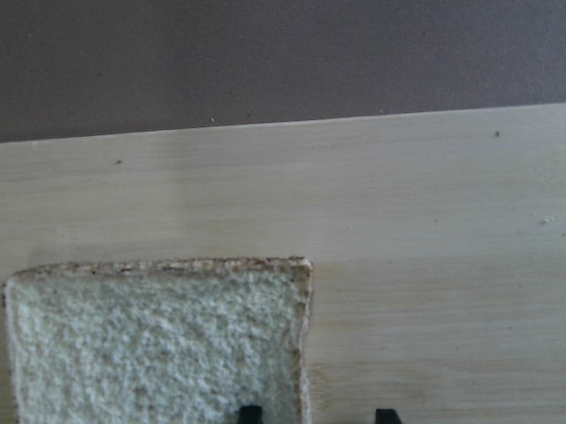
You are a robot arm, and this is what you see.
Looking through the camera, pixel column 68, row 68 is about 17.3 centimeters away.
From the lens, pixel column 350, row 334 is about 15.0 centimeters away.
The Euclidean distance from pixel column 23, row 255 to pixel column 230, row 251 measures 8.0 centimeters.
